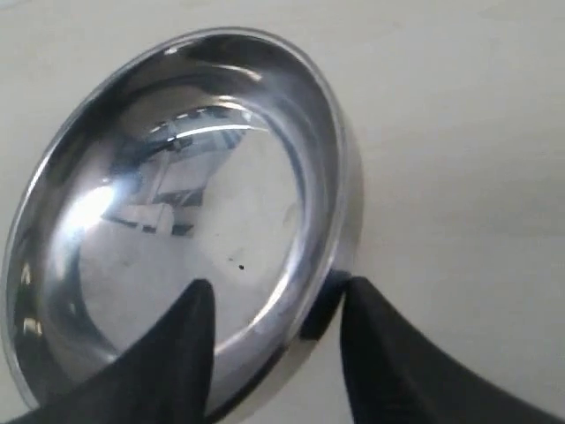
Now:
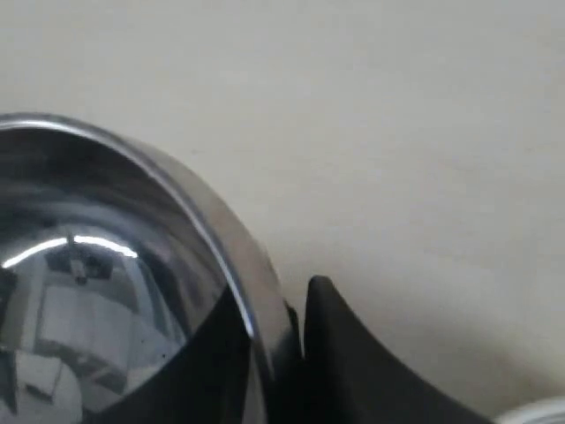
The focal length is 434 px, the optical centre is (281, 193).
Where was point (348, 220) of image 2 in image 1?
out of view
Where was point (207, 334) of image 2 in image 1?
on the gripper
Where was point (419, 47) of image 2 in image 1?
out of view
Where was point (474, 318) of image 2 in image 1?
out of view
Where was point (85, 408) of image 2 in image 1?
moved
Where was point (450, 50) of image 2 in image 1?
out of view
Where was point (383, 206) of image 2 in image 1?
out of view
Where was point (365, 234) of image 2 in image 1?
out of view
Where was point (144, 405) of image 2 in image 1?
on the gripper
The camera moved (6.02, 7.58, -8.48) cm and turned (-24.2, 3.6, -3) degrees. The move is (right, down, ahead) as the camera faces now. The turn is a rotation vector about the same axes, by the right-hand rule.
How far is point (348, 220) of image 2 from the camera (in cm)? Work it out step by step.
In image 1: out of view, so can't triangulate
Estimated depth ≈ 21.5 cm
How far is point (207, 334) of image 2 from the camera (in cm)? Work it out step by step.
In image 1: it moves with the camera, so can't triangulate
Estimated depth ≈ 8.7 cm
